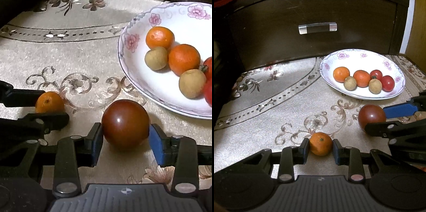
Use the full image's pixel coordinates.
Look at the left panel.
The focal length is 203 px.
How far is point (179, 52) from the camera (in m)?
0.20
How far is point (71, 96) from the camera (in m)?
0.22
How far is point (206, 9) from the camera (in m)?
0.26
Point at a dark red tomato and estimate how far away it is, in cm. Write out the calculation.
Location: (126, 126)
Edge pixels: (109, 105), (141, 143)
Span in the image = sqrt((141 - 109)^2 + (143 - 105)^2) = 50 px
True span: about 3.6 cm
Distance from the camera = focal length * true span / span in the image = 203 * 3.6 / 50 = 14.6 cm
